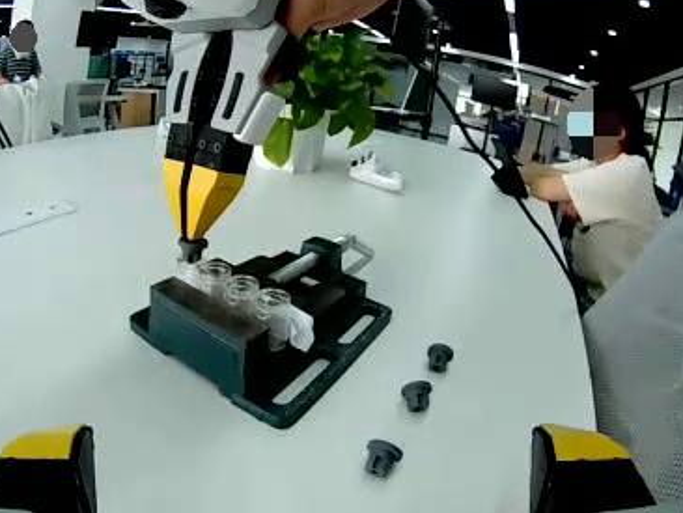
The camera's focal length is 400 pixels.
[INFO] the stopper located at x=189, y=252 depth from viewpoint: 22.7 cm
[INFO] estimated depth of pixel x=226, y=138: 19.4 cm
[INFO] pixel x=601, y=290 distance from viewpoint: 94.0 cm
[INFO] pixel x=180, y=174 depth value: 20.6 cm
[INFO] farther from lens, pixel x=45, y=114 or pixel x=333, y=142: pixel x=333, y=142
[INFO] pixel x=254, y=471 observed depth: 16.2 cm
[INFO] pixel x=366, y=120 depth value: 71.7 cm
